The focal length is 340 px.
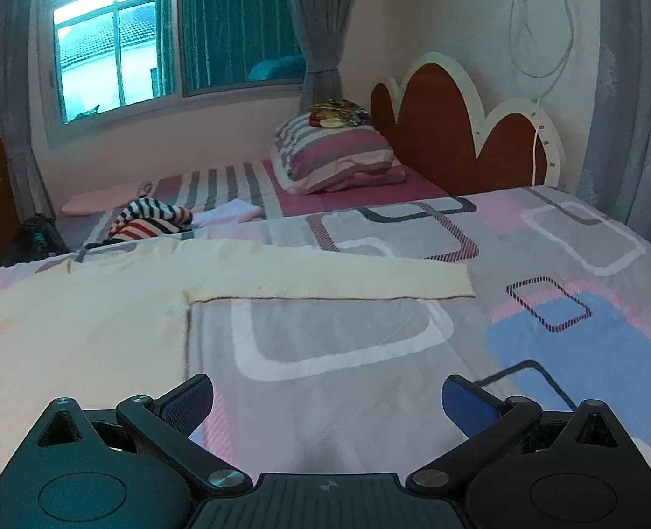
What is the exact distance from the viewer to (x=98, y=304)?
426 millimetres

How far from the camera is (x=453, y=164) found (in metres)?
1.341

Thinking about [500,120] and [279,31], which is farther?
[279,31]

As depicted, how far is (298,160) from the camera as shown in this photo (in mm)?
1485

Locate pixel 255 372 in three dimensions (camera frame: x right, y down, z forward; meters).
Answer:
(-0.072, 0.109, 0.336)

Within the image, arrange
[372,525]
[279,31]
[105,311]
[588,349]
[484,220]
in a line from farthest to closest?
[279,31] → [484,220] → [105,311] → [588,349] → [372,525]

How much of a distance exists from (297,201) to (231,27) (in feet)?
4.084

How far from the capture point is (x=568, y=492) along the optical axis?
40 millimetres

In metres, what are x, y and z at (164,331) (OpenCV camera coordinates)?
(-0.194, 0.077, 0.383)

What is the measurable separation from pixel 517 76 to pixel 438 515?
1325 millimetres

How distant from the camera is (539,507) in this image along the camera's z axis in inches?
1.54

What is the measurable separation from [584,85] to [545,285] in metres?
0.755

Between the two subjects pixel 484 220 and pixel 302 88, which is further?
pixel 302 88

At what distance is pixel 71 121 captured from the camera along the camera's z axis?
1.588 meters

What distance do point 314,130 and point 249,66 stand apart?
29.40 inches

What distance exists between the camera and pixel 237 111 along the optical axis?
72.96 inches

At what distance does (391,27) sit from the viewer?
5.559 feet
